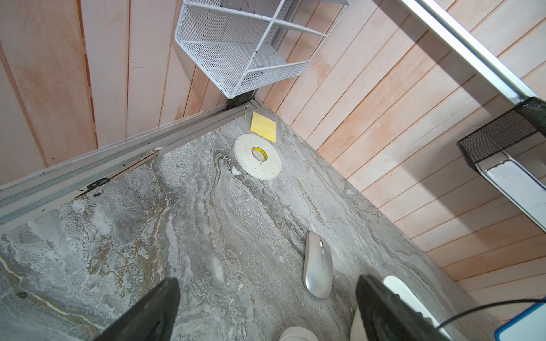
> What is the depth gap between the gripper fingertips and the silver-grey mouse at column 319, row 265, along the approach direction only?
approximately 16.2cm
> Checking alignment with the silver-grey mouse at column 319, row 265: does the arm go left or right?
right
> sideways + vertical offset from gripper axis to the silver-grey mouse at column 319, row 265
right 8.7cm; down 18.8cm
